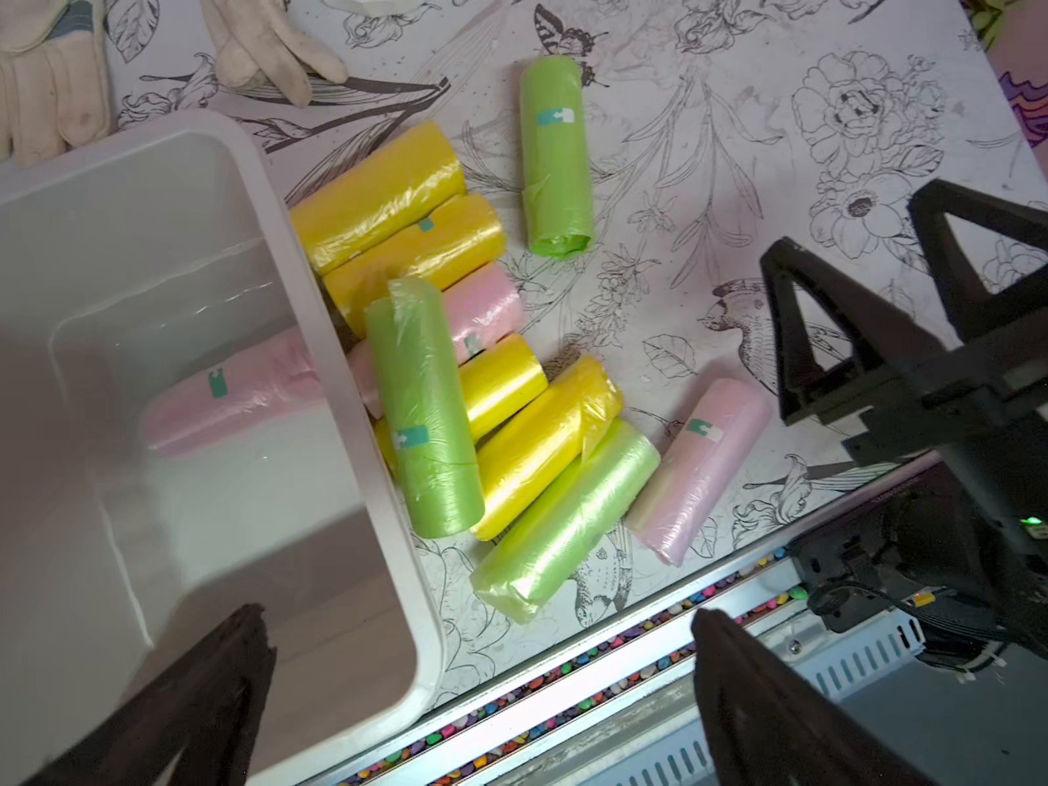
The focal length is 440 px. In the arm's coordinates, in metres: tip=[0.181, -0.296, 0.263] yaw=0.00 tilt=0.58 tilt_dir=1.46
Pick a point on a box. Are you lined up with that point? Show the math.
Box: at (10, 239)
Going straight down, the gripper lands at: (463, 506)
Error right in the image: about -0.230 m
Error up in the image: about 0.133 m
Image right, in the arm's axes = (cos(yaw), sin(yaw)) = (cos(0.00), sin(0.00)) = (1.000, 0.000)
Image up, in the arm's axes = (-sin(yaw), cos(yaw)) = (0.000, 1.000)
Move = error right * image right + error up * image up = -0.230 * (1.000, 0.000) + 0.133 * (0.000, 1.000) = (-0.230, 0.133) m
Target = tip + move = (0.181, -0.296) + (-0.230, 0.133) = (-0.049, -0.163) m
Distance to move = sqrt((-0.230)^2 + 0.133^2) = 0.266 m
Lined up (within 0.02 m)? 0.266 >= 0.02, so no
